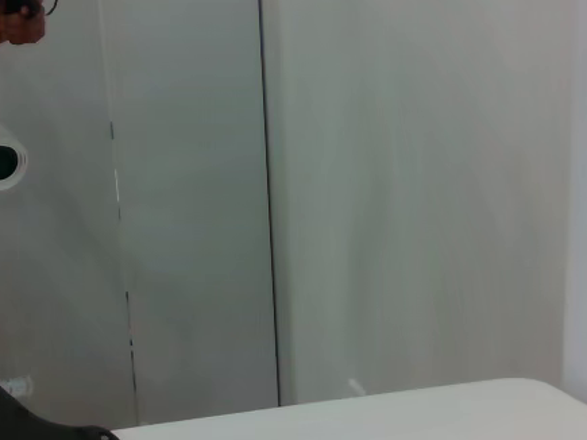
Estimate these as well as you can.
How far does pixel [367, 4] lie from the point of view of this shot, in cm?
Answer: Roughly 128.8 centimetres.
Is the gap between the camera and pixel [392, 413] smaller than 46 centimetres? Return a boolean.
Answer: False
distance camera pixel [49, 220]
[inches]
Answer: Estimated at 71.2 inches.
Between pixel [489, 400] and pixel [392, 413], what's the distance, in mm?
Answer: Best guess: 97 millimetres.
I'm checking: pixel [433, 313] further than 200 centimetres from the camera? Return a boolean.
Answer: False
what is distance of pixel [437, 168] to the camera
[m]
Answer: About 1.080 metres.
